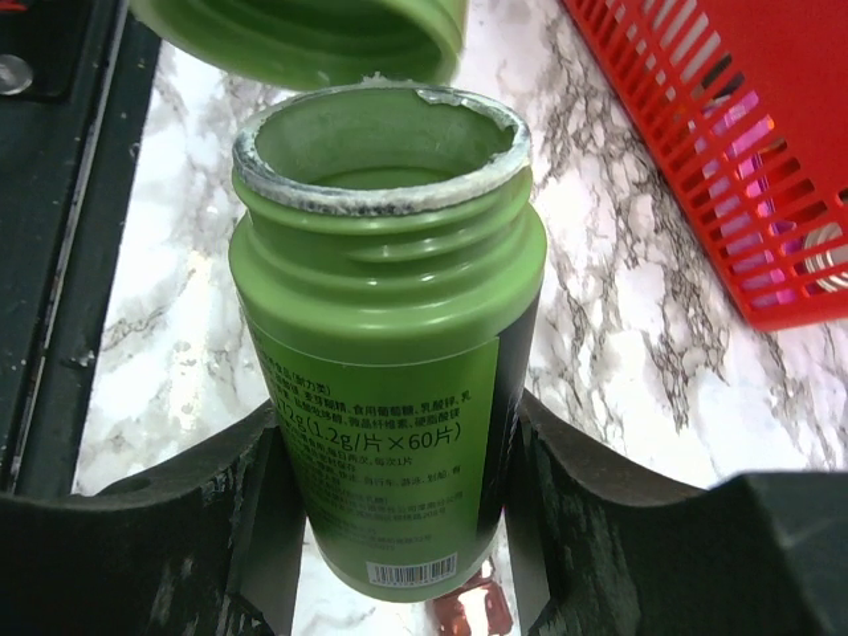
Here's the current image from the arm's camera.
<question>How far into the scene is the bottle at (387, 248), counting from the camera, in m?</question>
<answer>0.061</answer>
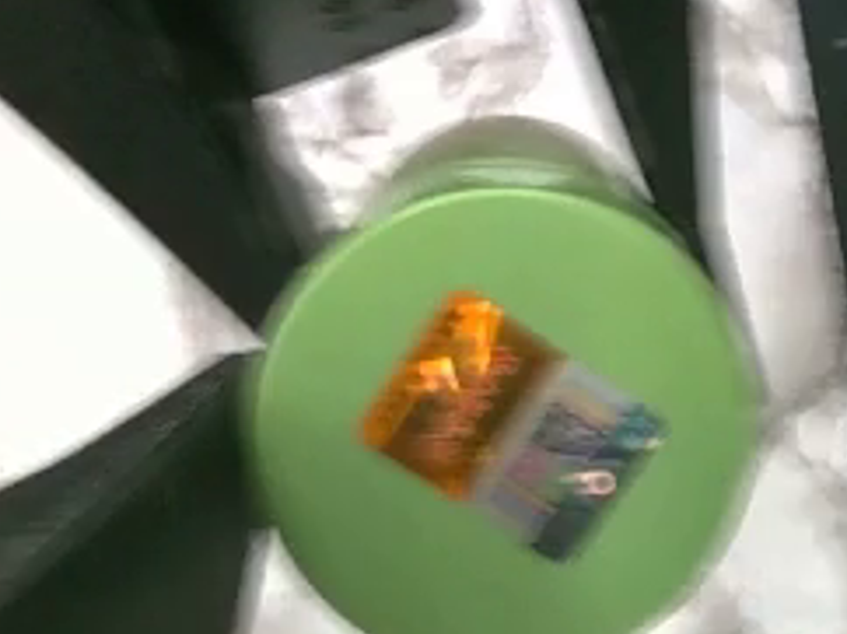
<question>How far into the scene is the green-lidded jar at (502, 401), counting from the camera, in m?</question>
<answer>0.134</answer>
